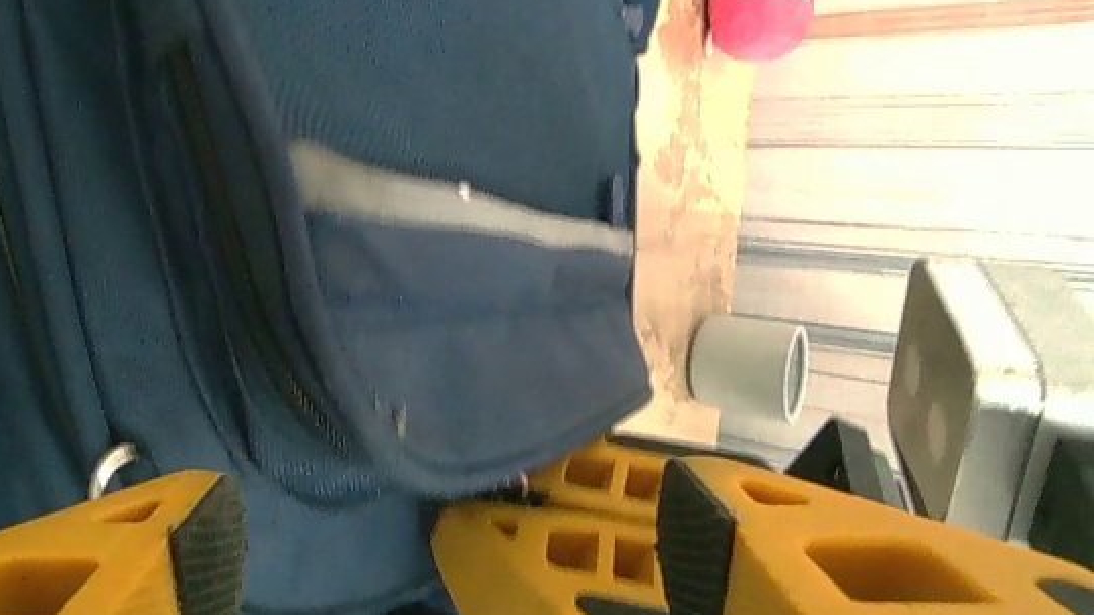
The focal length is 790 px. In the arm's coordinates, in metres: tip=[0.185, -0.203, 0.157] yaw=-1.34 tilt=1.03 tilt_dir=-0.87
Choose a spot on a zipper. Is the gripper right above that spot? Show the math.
Zipper: at (262, 335)
Spot straight below the gripper: (140, 409)
Gap right in the picture ≈ 0.012 m
Gap up in the picture ≈ 0.012 m
Picture right, in the arm's axes = (cos(yaw), sin(yaw)) = (cos(-1.34), sin(-1.34)) = (0.229, -0.973)
Picture up, in the arm's axes = (-sin(yaw), cos(yaw)) = (0.973, 0.229)
Move = gap right * picture right + gap up * picture up = 0.012 * (0.229, -0.973) + 0.012 * (0.973, 0.229) = (0.014, -0.009) m
Goal = tip + move = (0.185, -0.203) + (0.014, -0.009) = (0.199, -0.212) m
Length of the move = sqrt(0.014^2 + (-0.009)^2) = 0.017 m
Lined up (within 0.02 m)? 0.017 < 0.02, so yes
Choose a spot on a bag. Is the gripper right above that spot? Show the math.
Bag: at (216, 84)
Spot straight below the gripper: (140, 409)
Gap right in the picture ≈ 0.001 m
Gap up in the picture ≈ 0.051 m
Picture right, in the arm's axes = (cos(yaw), sin(yaw)) = (cos(-1.34), sin(-1.34)) = (0.229, -0.973)
Picture up, in the arm's axes = (-sin(yaw), cos(yaw)) = (0.973, 0.229)
Move = gap right * picture right + gap up * picture up = 0.001 * (0.229, -0.973) + 0.051 * (0.973, 0.229) = (0.050, 0.011) m
Goal = tip + move = (0.185, -0.203) + (0.050, 0.011) = (0.235, -0.192) m
Length of the move = sqrt(0.050^2 + 0.011^2) = 0.051 m
Lined up (within 0.02 m)? 0.051 >= 0.02, so no
